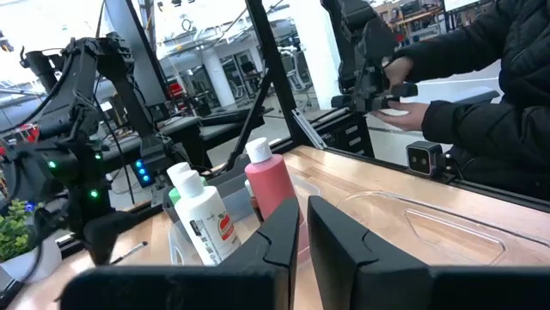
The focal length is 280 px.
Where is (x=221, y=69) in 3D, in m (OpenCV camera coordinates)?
(-0.785, -1.232, 3.876)

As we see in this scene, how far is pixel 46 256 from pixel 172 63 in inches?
142.94

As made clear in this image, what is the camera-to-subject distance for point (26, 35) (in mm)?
3342

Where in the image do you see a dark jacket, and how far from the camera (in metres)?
(491, 131), 0.414 metres

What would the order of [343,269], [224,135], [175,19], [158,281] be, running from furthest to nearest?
[175,19] > [224,135] > [343,269] > [158,281]

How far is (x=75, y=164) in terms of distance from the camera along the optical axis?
408 millimetres

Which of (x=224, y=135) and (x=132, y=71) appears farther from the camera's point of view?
(x=224, y=135)

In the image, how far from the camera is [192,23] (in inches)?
145.48

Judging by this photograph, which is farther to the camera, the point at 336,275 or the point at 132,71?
the point at 132,71

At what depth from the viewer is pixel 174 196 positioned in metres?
0.360

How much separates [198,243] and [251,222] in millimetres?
210

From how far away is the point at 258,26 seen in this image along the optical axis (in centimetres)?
76.1

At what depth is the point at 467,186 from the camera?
39.7 centimetres

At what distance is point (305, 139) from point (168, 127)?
63.1 centimetres

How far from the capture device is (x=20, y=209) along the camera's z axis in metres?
0.571

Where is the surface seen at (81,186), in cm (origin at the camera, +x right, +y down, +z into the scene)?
(-30.7, 4.5, 43.1)

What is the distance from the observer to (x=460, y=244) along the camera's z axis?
0.307 m

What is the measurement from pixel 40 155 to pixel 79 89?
0.547ft
